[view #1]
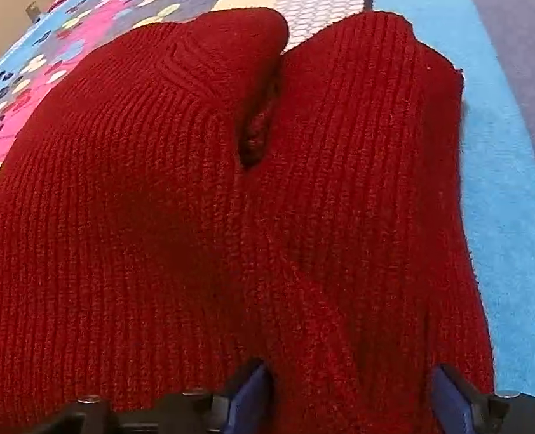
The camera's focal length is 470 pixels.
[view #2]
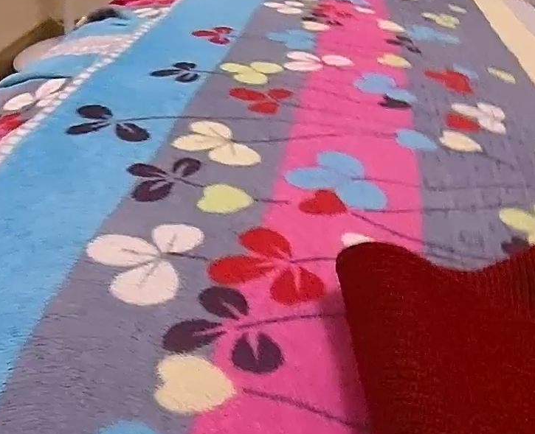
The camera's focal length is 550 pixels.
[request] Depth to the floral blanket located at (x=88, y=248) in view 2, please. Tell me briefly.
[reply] Depth: 33.4 centimetres.
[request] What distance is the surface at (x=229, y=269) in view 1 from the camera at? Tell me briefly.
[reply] Around 13.7 centimetres.
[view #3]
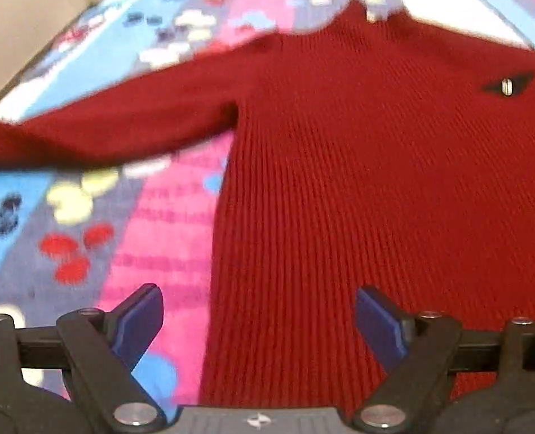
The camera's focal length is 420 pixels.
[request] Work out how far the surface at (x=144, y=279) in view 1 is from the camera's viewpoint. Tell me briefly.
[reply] Roughly 15.4 centimetres.
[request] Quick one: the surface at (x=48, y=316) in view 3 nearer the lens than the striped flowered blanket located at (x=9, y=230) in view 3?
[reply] Yes.
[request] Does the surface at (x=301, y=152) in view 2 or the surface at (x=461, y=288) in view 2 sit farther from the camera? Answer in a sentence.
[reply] The surface at (x=301, y=152) in view 2 is deeper.
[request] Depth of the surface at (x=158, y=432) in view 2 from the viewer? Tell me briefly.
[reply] 23.7 centimetres.
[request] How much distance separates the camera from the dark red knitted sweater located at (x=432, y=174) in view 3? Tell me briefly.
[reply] Depth: 33.3 centimetres.
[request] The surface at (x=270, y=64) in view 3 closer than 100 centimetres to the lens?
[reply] Yes.
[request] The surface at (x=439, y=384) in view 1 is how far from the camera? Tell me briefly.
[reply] Roughly 10.8 centimetres.
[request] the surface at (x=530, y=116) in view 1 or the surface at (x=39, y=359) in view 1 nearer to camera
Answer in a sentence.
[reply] The surface at (x=39, y=359) in view 1 is closer to the camera.
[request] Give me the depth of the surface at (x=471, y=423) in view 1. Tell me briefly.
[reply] Close to 8.0 centimetres.
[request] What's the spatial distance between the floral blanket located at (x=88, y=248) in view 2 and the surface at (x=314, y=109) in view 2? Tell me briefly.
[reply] ~27.6 centimetres
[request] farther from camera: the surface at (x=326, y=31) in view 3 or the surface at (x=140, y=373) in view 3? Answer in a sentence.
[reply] The surface at (x=326, y=31) in view 3 is deeper.
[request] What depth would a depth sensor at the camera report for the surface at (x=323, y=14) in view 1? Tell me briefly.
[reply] 46.8 centimetres from the camera.
